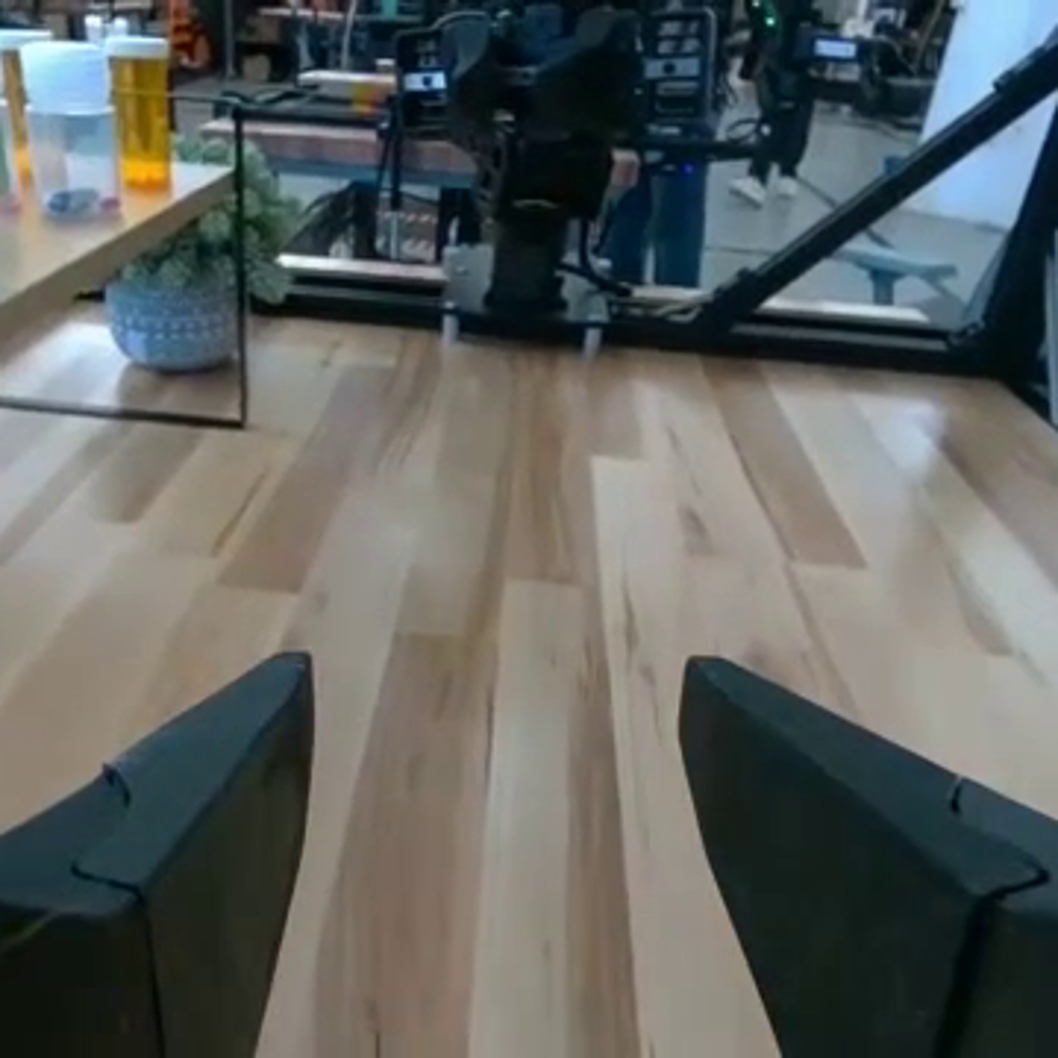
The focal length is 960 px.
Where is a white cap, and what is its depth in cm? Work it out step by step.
Pixel: (66, 72)
Endpoints: (24, 76), (107, 76)
Apparent size = 107 - 24 = 83 px
Actual size: about 3.0 cm
Depth = focal length * actual size / apparent size = 960 * 3.0 / 83 = 34.7 cm
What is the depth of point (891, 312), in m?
0.804
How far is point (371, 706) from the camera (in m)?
0.352
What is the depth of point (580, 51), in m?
0.545
